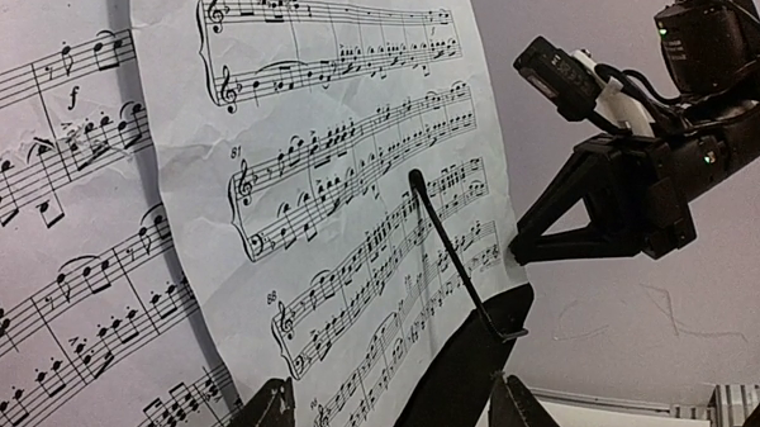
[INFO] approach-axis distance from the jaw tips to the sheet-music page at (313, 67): 8 centimetres
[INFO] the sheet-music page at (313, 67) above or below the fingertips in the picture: above
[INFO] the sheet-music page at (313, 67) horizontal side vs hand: left
